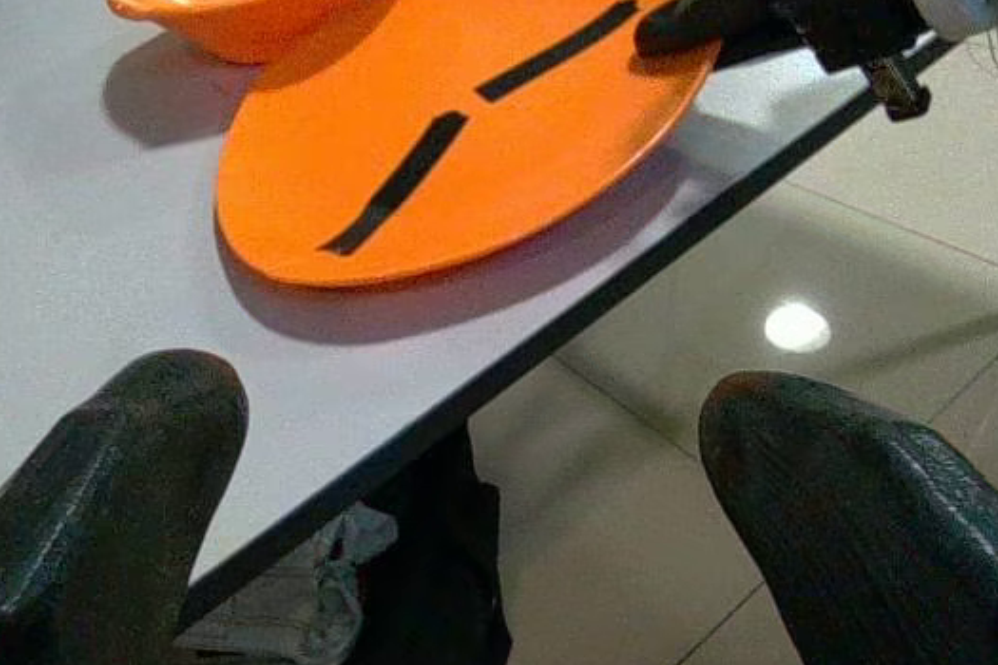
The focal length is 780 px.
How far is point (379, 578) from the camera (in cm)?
74.7
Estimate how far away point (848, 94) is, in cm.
29.6
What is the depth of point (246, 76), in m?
0.428
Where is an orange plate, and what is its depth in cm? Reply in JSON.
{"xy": [415, 75], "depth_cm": 37.4}
